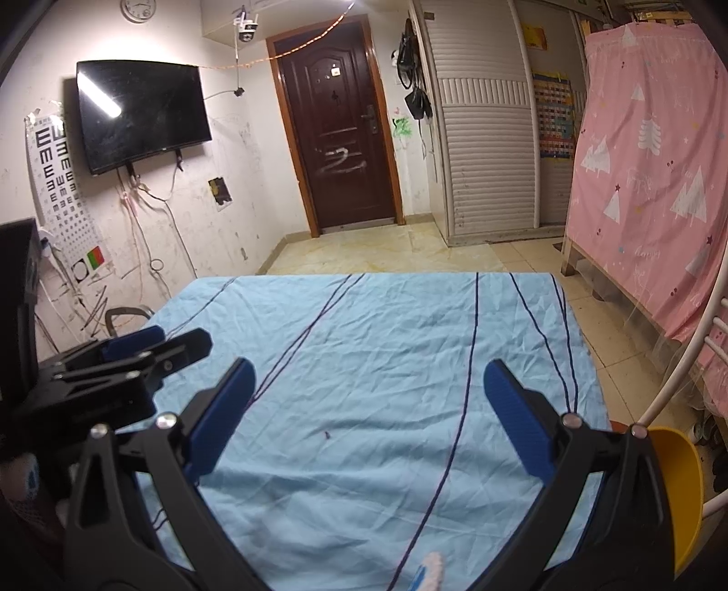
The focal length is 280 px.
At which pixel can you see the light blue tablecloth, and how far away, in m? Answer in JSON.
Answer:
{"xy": [387, 328], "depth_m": 0.270}

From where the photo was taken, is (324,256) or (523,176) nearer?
(523,176)

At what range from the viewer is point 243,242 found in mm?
1904

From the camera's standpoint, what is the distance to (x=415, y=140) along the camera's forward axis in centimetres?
215.3

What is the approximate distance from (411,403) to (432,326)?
0.09 m

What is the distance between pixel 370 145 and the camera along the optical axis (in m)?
2.24

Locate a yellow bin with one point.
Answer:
[678,495]

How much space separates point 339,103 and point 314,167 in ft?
2.08

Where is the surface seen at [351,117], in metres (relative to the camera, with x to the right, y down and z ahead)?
(-0.149, -1.464, 2.108)

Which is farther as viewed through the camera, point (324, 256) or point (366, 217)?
point (366, 217)

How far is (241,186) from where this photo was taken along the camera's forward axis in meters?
1.93

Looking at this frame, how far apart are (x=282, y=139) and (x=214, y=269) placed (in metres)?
1.38

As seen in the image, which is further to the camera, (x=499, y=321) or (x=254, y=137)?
(x=254, y=137)

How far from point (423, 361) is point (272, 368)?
0.457 ft

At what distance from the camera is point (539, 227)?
187.6 centimetres

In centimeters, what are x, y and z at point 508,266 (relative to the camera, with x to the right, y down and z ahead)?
(90.1, -13.4, 166.4)

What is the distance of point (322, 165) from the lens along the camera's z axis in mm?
2352

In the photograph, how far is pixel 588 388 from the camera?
0.16m

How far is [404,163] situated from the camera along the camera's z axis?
2279 millimetres
